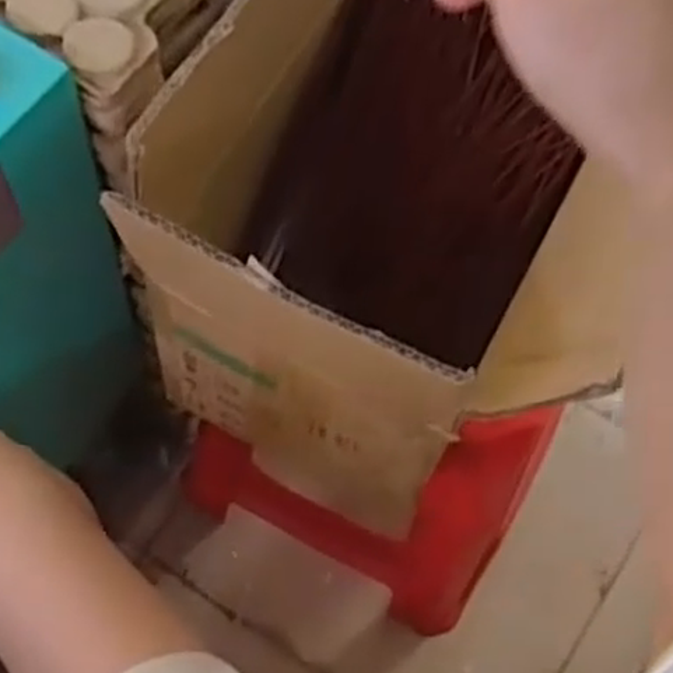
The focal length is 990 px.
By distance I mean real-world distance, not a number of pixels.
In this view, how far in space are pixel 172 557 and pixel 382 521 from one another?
1.048 ft

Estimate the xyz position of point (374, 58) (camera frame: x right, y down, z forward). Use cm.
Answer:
(2.7, -20.0, 73.2)

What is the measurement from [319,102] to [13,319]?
280mm

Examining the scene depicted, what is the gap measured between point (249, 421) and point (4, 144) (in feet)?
0.826

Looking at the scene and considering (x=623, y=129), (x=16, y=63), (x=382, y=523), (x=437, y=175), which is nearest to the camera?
(x=623, y=129)

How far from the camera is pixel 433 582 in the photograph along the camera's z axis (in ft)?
3.676

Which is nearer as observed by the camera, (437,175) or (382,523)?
(437,175)

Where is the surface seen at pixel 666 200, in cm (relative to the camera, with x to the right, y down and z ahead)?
(10.1, -4.1, 31.0)

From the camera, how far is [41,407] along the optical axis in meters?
0.872

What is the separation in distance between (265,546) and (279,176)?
24.16 inches

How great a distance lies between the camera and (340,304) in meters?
0.772

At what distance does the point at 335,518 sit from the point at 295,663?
0.216m

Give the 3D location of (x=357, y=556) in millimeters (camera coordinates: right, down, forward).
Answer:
(24, 252, 1124)

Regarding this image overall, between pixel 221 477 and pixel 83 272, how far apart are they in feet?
1.450

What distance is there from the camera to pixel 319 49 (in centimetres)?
73.2

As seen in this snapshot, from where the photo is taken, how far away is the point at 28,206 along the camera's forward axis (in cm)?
67.6

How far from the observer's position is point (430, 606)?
3.803 feet

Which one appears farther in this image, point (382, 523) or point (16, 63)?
point (382, 523)

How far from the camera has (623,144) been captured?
0.310 meters

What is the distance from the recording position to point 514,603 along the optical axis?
1169 millimetres

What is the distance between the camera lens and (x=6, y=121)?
0.627 metres

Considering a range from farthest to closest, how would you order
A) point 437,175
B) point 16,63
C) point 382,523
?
1. point 382,523
2. point 437,175
3. point 16,63
